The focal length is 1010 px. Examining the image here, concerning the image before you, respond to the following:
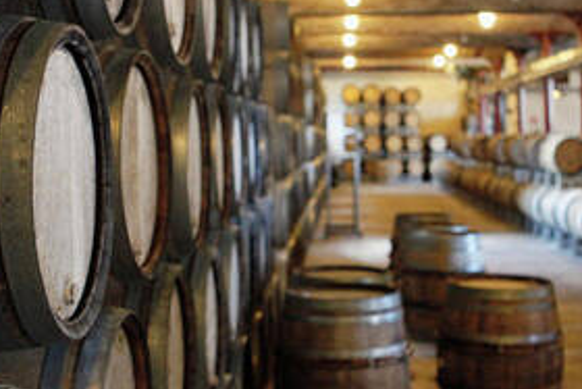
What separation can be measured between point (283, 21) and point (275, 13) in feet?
0.41

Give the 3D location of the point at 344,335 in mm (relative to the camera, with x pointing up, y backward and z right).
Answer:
(-747, -5289, 280)

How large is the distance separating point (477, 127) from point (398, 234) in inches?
1158

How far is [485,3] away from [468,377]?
44.7ft

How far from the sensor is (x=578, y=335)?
9479mm

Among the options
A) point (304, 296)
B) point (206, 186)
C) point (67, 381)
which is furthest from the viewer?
point (304, 296)

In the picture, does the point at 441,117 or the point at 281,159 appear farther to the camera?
the point at 441,117

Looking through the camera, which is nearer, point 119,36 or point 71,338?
point 71,338

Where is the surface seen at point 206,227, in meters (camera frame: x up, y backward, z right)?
(-0.14, -4.11, -0.34)

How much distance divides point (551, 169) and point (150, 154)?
584 inches

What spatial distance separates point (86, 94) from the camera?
2227mm

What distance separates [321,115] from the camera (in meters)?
22.5

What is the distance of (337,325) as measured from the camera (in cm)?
528

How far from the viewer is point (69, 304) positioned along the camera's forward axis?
211cm

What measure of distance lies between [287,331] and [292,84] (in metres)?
6.05

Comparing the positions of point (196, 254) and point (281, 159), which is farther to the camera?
point (281, 159)

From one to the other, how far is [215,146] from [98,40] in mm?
1653

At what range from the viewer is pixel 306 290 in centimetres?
621

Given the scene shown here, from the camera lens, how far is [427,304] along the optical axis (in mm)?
8411

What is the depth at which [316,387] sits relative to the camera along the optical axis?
5.32m

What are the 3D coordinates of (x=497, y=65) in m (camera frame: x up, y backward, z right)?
(4.18, -32.67, 6.72)

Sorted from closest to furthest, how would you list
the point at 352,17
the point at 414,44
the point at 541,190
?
the point at 541,190
the point at 352,17
the point at 414,44

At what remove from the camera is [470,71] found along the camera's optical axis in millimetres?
34835
